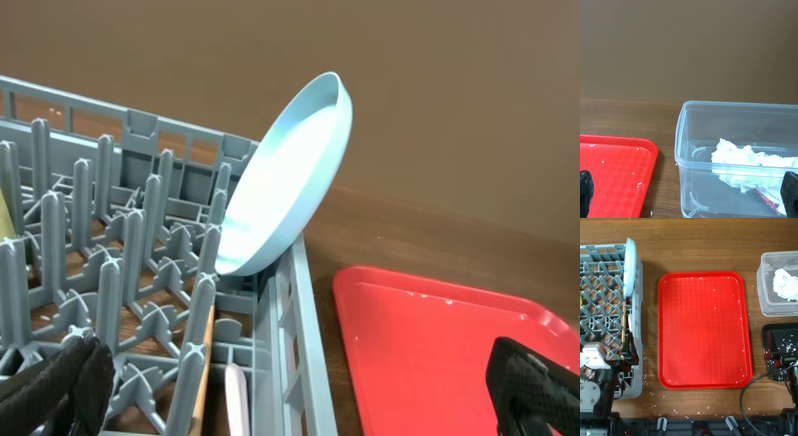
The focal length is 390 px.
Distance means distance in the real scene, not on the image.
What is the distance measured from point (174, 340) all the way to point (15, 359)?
96 millimetres

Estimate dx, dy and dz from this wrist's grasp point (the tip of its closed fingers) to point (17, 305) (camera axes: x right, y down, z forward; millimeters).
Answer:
(-158, 16, 133)

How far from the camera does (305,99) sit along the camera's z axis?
13.39 inches

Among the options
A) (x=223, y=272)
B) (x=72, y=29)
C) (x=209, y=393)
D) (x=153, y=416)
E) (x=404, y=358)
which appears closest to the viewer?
(x=153, y=416)

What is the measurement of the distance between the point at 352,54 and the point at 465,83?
0.177 m

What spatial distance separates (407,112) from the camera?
0.591m

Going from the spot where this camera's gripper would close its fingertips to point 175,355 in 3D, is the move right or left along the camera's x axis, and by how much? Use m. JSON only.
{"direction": "left", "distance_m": 0.080}

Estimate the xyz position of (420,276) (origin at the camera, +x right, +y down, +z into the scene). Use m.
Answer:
(0.162, 0.073, 0.481)

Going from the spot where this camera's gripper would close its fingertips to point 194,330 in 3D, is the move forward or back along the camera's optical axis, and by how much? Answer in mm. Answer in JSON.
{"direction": "forward", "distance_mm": 146}

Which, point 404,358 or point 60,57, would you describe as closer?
point 404,358

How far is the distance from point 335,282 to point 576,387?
0.338 meters

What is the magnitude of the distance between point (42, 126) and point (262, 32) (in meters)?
0.313

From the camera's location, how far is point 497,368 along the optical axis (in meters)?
0.090

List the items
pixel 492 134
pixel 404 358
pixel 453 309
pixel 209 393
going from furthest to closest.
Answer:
pixel 492 134 → pixel 453 309 → pixel 404 358 → pixel 209 393

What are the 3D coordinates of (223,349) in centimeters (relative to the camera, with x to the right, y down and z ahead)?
(-4.8, 9.5, 28.6)

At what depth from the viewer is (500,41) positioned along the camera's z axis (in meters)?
0.541

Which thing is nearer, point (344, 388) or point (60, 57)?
point (344, 388)

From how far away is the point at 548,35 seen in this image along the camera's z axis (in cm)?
53.8

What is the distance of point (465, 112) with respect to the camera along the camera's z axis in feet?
1.944

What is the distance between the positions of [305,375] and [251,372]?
0.327 feet

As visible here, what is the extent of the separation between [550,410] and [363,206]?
53.9 centimetres

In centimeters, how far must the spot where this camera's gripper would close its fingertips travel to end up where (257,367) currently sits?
19.5

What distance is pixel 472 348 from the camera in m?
0.387

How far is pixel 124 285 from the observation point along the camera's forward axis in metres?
0.287

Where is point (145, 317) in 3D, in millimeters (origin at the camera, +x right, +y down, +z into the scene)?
(-99, 69, 271)

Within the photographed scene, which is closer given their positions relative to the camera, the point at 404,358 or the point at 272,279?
the point at 272,279

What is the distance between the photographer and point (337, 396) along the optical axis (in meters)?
0.298
